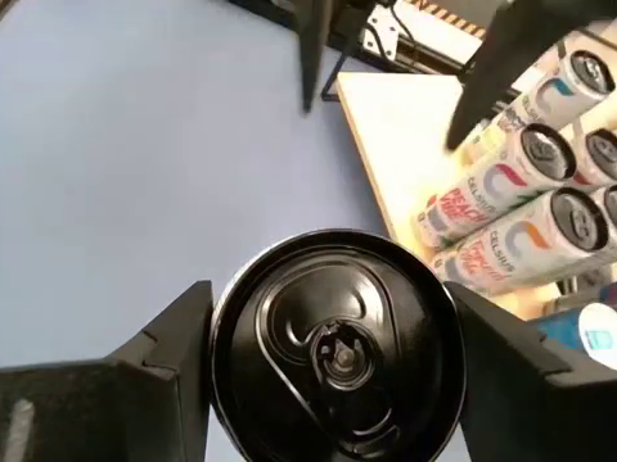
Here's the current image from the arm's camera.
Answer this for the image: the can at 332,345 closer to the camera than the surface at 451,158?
Yes.
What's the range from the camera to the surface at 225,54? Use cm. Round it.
Approx. 51 centimetres.
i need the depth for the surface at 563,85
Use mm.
Approx. 414 millimetres.
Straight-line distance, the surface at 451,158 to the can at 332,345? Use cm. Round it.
Approx. 48 centimetres.
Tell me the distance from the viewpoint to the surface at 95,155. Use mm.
Approx. 396 millimetres.
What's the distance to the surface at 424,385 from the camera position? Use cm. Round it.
Approx. 9 centimetres.
